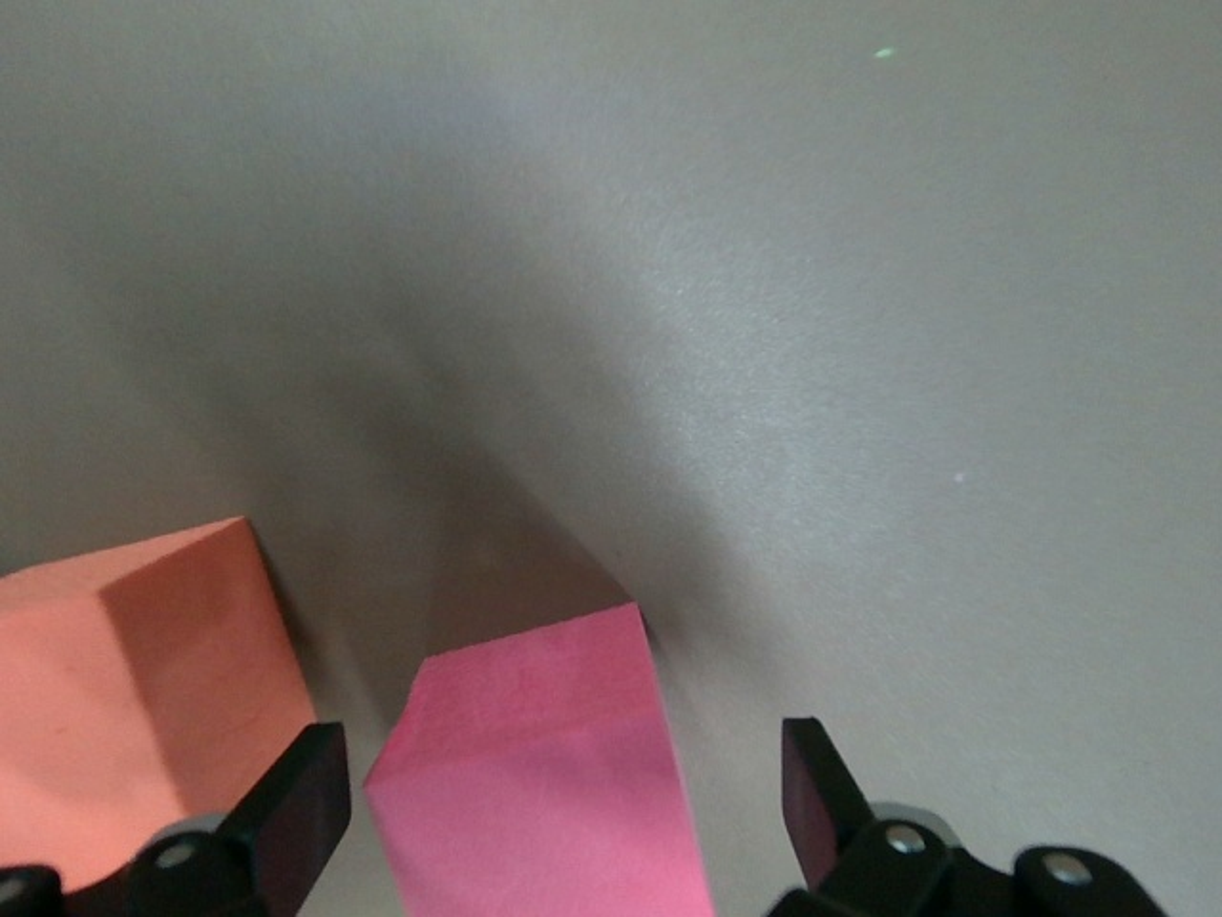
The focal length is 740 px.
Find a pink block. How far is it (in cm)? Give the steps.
Location: (524, 784)
Edge pixels: (380, 832), (674, 758)
Apparent size = √((674 − 380)² + (832 − 758)²) = 303 px
True size ≈ 5.6 cm
Distance = focal length × true size ÷ apparent size = 740 × 5.6 ÷ 303 = 13.7 cm
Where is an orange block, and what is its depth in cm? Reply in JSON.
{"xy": [155, 692], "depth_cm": 14.1}
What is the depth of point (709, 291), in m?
0.18
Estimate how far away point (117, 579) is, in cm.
14.0
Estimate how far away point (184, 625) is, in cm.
15.3
